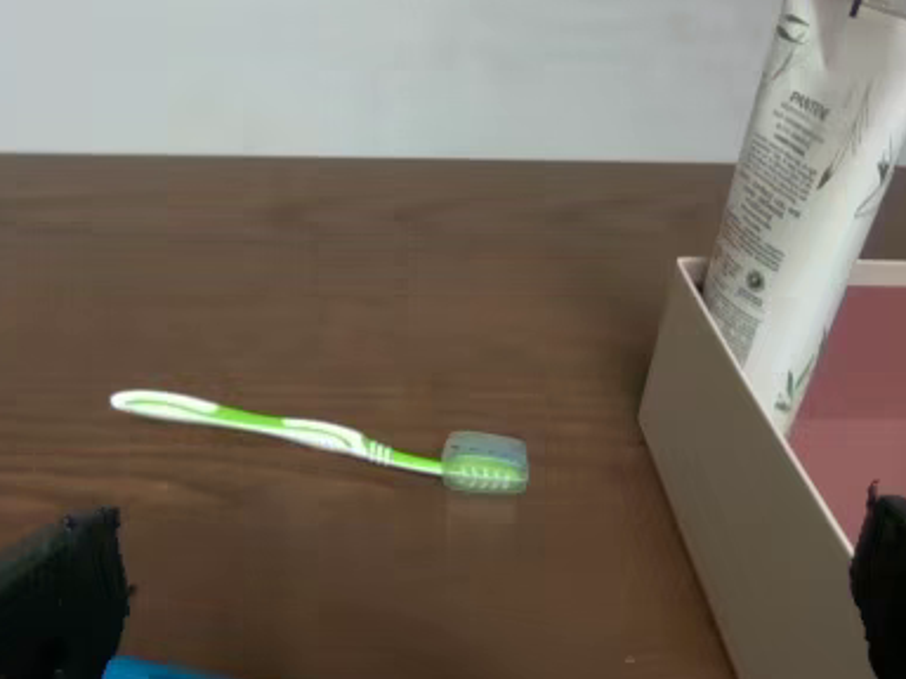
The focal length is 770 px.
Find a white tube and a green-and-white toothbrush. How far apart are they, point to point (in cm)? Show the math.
White tube: at (859, 31), depth ≈ 23.9 cm
Green-and-white toothbrush: at (482, 467), depth ≈ 31.9 cm
Difference in the image plane ≈ 19.6 cm
Depth difference = 31.9 - 23.9 = 8.0 cm
Straight-line distance = √(difference in the image plane² + depth difference²) = √(19.6² + 8.0²) = 21.2 cm
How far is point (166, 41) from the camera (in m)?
0.548
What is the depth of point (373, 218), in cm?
53.1
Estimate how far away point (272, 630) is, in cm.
26.4
